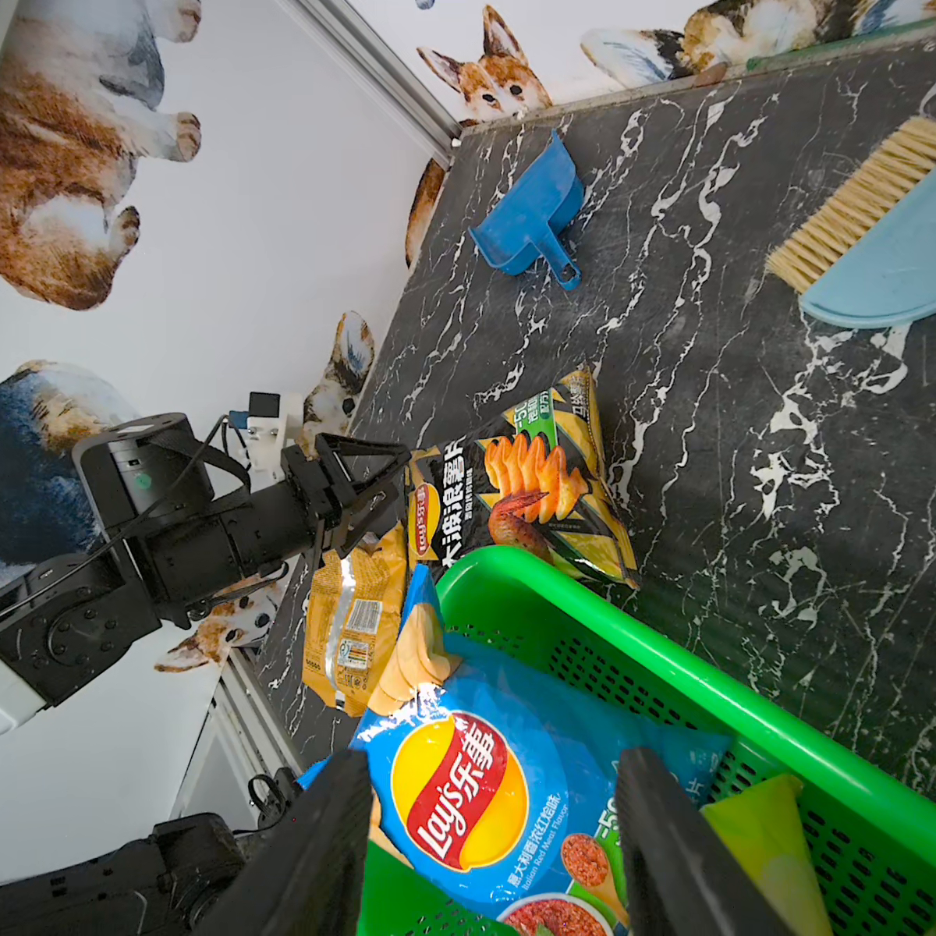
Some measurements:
Prompt: Which way must you shift to be aligned with the green basket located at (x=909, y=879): left or right?
Response: right

Prompt: How far ahead of your fingertips is the green basket, counting only the way the gripper faces? Give it in millimetres.
Response: 79 mm

Prompt: Report the green basket's offset above or below the gripper's aim line in the gripper frame. Give it in millimetres.
Response: down: 179 mm

